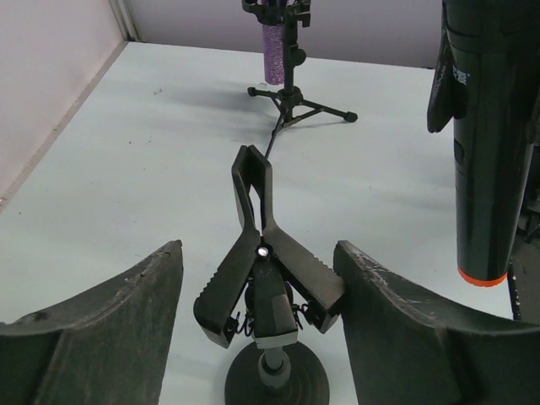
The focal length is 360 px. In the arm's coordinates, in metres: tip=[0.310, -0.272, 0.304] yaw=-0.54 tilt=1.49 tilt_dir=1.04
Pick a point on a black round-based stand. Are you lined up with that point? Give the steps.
Black round-based stand: at (307, 377)
Where the gripper would land, going straight down: (257, 249)
Gap right in the picture ~ 0.029 m
Gap up in the picture ~ 0.000 m
Picture right, in the arm's axes = (cos(yaw), sin(yaw)) = (cos(-0.54), sin(-0.54)) = (0.858, -0.514)
Picture up, in the arm's axes = (-sin(yaw), cos(yaw)) = (0.514, 0.858)
Move = gap right * picture right + gap up * picture up = 0.029 * (0.858, -0.514) + 0.000 * (0.514, 0.858) = (0.025, -0.015) m
Goal = tip + move = (0.310, -0.272) + (0.025, -0.015) = (0.335, -0.287) m
Distance to move = sqrt(0.025**2 + (-0.015)**2) = 0.029 m
Lined up (within 0.02 m)? 0.029 >= 0.02, so no
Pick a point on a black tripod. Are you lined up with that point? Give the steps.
Black tripod: at (292, 100)
Where the gripper would land, going straight down: (257, 249)
Gap right in the picture ~ 0.033 m
Gap up in the picture ~ 0.375 m
Picture right, in the arm's axes = (cos(yaw), sin(yaw)) = (cos(-0.54), sin(-0.54)) = (0.858, -0.514)
Picture up, in the arm's axes = (-sin(yaw), cos(yaw)) = (0.514, 0.858)
Move = gap right * picture right + gap up * picture up = 0.033 * (0.858, -0.514) + 0.375 * (0.514, 0.858) = (0.221, 0.305) m
Goal = tip + move = (0.310, -0.272) + (0.221, 0.305) = (0.531, 0.033) m
Distance to move = sqrt(0.221**2 + 0.305**2) = 0.377 m
Lined up (within 0.02 m)? 0.377 >= 0.02, so no
